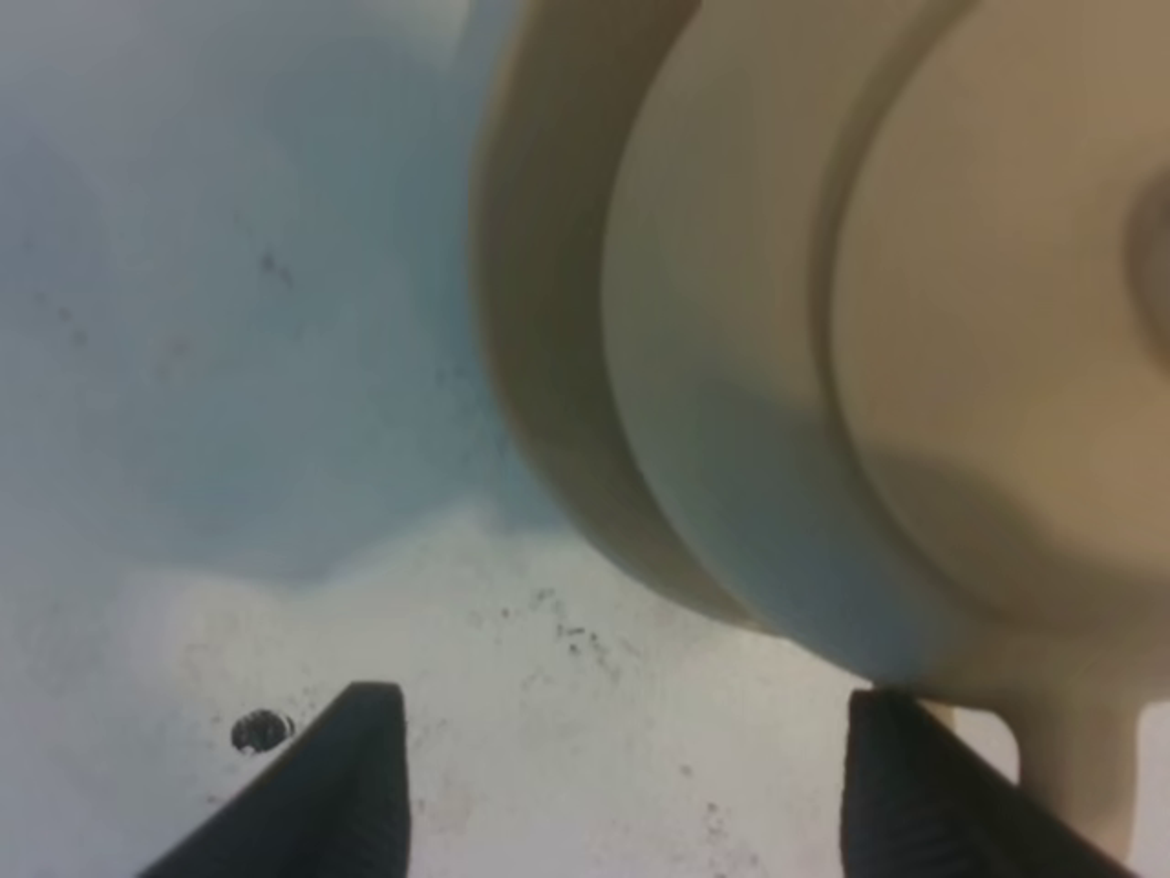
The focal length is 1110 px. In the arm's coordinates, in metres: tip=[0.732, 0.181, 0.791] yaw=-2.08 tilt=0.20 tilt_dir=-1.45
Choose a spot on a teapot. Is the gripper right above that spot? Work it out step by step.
Teapot: pixel (878, 366)
Going straight down, the gripper lands at: (568, 566)
Gap right in the image ≈ 0.018 m
Gap up in the image ≈ 0.043 m
Image right, in the arm's axes = (cos(yaw), sin(yaw)) = (cos(-2.08), sin(-2.08)) = (-0.487, -0.873)
Image up, in the arm's axes = (-sin(yaw), cos(yaw)) = (0.873, -0.487)
Move = gap right × image right + gap up × image up = 0.018 × (-0.487, -0.873) + 0.043 × (0.873, -0.487) = (0.029, -0.037) m
Goal = tip + move = (0.732, 0.181) + (0.029, -0.037) = (0.761, 0.144) m
Length of the move = √(0.029² + (-0.037)²) = 0.047 m
Lined up (within 0.02 m)? 0.047 ≥ 0.02, so no
